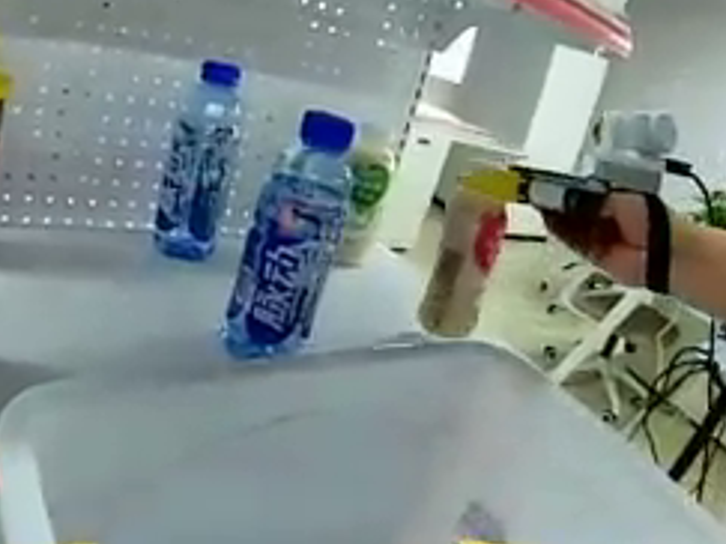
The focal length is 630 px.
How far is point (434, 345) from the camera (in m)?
0.486
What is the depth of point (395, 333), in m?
0.638
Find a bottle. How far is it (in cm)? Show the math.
Location: (291, 249)
Endpoints: (251, 224), (337, 250)
Size in pixels = sqrt((337 - 251)^2 + (250 - 224)^2) = 90 px
True size: about 6.7 cm
Depth = focal length * true size / size in pixels = 630 * 6.7 / 90 = 46.9 cm
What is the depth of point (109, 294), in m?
0.560
